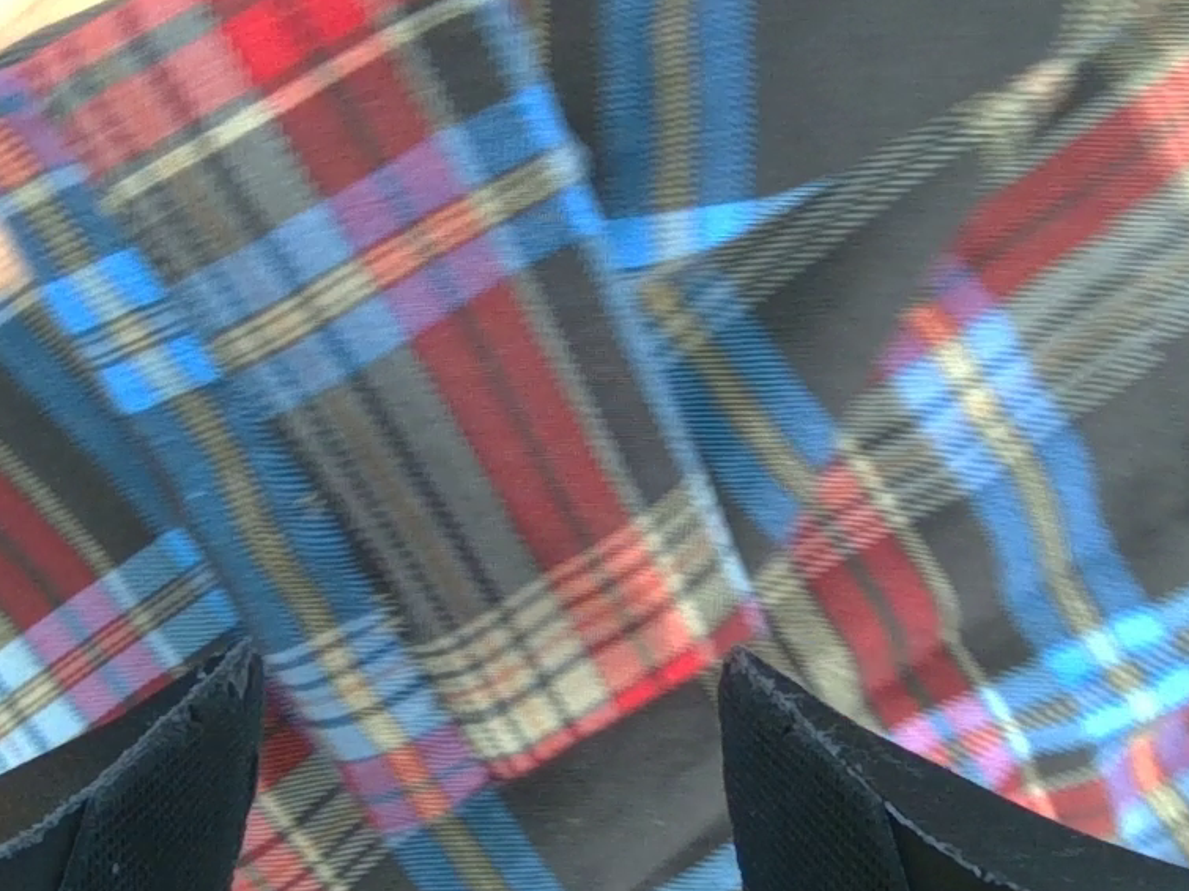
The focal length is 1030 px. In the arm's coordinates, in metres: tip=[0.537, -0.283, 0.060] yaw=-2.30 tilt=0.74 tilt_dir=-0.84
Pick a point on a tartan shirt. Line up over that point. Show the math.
Tartan shirt: pixel (1090, 191)
Spot straight below the gripper: (469, 617)
Gap right in the picture ≈ 0.107 m
Gap up in the picture ≈ 0.075 m
Picture right, in the arm's axes = (cos(yaw), sin(yaw)) = (cos(-2.30), sin(-2.30)) = (-0.666, -0.746)
Picture up, in the arm's axes = (-sin(yaw), cos(yaw)) = (0.746, -0.666)
Move = gap right * picture right + gap up * picture up = 0.107 * (-0.666, -0.746) + 0.075 * (0.746, -0.666) = (-0.015, -0.130) m
Target = tip + move = (0.537, -0.283) + (-0.015, -0.130) = (0.522, -0.413) m
Distance to move = sqrt((-0.015)^2 + (-0.130)^2) = 0.131 m
Lined up already (within 0.02 m)? 0.131 >= 0.02, so no
